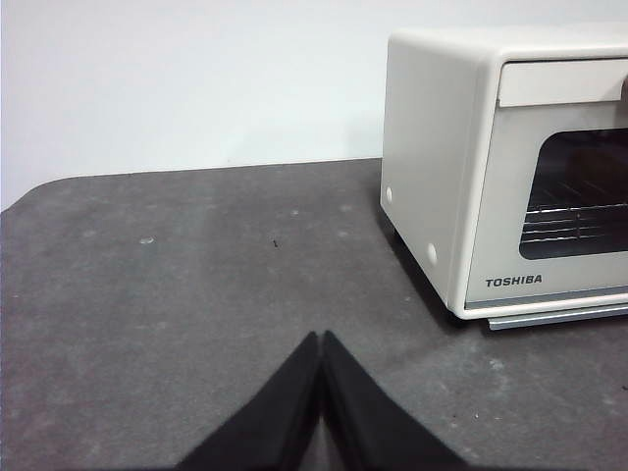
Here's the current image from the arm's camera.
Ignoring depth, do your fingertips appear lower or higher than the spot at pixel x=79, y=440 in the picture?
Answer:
Higher
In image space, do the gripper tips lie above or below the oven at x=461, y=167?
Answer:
Below
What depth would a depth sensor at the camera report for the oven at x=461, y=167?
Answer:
28.3 cm
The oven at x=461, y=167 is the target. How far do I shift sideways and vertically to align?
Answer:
Right: 8.8 cm, then up: 1.3 cm
